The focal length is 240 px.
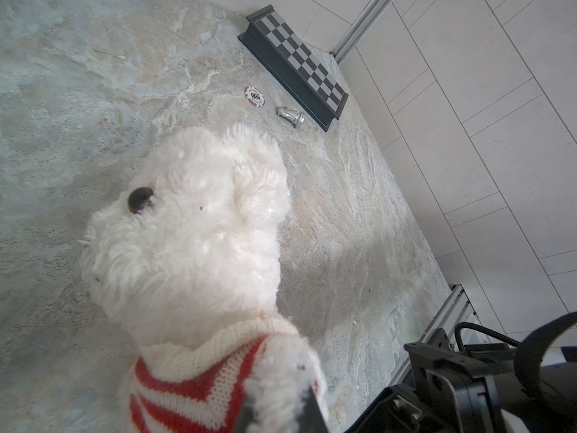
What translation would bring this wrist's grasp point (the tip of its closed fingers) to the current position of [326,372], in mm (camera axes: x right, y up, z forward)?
(55, -138, 222)

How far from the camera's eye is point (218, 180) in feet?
0.43

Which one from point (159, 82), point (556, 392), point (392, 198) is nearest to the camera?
point (556, 392)

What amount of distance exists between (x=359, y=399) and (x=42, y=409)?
0.34 metres

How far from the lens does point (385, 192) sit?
2.028ft

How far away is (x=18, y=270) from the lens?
18.0 cm

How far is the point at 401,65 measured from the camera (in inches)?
27.26

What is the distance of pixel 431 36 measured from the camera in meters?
0.64

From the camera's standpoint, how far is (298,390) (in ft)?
0.21

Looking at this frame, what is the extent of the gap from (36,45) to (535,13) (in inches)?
32.39

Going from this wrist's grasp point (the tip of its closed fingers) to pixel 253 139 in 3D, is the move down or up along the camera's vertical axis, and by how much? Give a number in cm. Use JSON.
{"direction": "up", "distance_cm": 10.1}

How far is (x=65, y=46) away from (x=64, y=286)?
0.26 m

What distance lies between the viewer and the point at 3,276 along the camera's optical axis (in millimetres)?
174

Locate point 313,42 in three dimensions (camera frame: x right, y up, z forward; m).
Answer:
(0.069, 0.461, 0.720)

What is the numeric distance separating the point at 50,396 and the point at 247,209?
0.658 ft

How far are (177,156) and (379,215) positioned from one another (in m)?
0.51

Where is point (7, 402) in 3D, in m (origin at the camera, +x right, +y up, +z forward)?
(-0.194, -0.119, 0.150)

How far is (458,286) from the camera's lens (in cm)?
66.3

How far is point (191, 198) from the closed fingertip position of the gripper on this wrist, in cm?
8.4

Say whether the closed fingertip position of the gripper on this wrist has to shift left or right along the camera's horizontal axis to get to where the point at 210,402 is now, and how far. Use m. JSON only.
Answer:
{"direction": "left", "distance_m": 0.021}

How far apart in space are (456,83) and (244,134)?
679 mm

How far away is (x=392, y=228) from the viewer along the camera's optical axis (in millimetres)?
569

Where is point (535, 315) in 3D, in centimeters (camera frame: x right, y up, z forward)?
(58.1, -21.8, 58.1)

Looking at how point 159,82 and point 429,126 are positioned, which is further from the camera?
point 429,126

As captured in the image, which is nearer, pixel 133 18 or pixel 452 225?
pixel 133 18

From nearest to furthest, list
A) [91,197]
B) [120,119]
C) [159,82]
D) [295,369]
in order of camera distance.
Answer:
[295,369] < [91,197] < [120,119] < [159,82]

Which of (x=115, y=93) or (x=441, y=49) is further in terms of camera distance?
(x=441, y=49)
